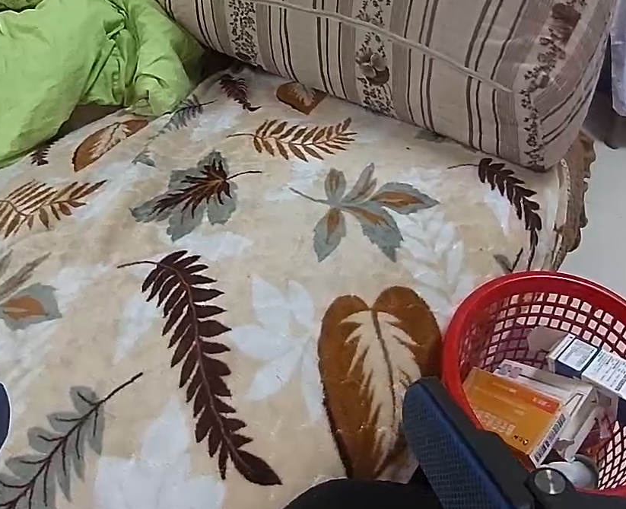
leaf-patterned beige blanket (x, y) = <209, 271>
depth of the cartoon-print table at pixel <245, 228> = not in view
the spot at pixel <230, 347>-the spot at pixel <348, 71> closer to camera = the spot at pixel <230, 347>
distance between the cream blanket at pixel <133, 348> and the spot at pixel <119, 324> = 3.2 centimetres
